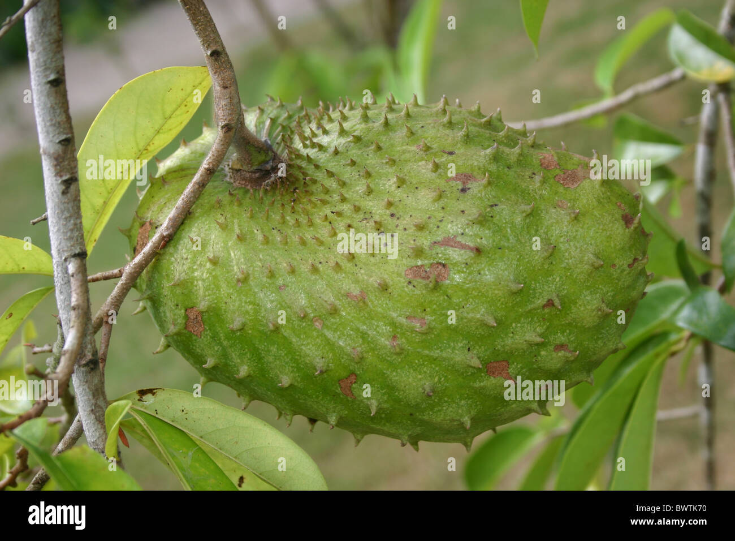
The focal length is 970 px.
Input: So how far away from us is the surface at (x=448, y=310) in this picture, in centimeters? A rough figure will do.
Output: 36
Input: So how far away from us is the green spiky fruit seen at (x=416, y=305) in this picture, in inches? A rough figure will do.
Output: 14
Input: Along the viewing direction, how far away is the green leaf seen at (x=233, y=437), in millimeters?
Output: 359
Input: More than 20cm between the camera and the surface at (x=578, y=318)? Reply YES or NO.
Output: YES
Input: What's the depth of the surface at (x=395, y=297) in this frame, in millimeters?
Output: 357
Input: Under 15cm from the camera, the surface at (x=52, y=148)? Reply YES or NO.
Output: NO
